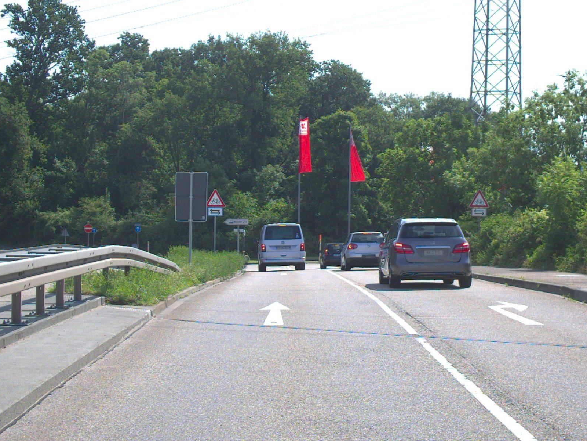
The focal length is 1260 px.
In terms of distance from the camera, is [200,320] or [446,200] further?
[446,200]

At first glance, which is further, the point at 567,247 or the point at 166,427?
the point at 567,247

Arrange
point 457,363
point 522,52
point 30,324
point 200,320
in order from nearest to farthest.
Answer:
point 457,363 → point 30,324 → point 200,320 → point 522,52

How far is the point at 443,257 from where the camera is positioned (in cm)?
2588

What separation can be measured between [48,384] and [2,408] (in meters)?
1.31

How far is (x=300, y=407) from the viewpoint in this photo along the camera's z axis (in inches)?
391

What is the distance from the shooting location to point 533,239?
4231 centimetres

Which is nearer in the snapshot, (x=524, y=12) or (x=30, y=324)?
(x=30, y=324)

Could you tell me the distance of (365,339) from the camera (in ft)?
50.6

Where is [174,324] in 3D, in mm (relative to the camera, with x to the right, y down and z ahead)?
(-1641, 1418, 17284)

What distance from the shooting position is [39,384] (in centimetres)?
1015

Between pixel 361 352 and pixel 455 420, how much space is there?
4.61 m

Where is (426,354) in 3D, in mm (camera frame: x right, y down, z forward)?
(1463, 1463, 13844)

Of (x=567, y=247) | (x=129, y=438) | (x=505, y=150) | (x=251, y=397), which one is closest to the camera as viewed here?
(x=129, y=438)

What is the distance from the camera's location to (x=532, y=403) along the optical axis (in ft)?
33.5

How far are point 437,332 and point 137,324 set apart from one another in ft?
12.8

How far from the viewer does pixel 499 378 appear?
1188cm

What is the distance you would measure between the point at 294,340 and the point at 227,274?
59.9ft

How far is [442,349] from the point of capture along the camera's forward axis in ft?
46.5

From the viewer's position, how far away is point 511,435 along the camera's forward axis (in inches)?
343

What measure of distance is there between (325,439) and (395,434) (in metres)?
0.55

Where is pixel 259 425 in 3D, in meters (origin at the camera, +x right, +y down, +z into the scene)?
(-0.24, 1.46, 9.04)

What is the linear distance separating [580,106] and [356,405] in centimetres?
4920
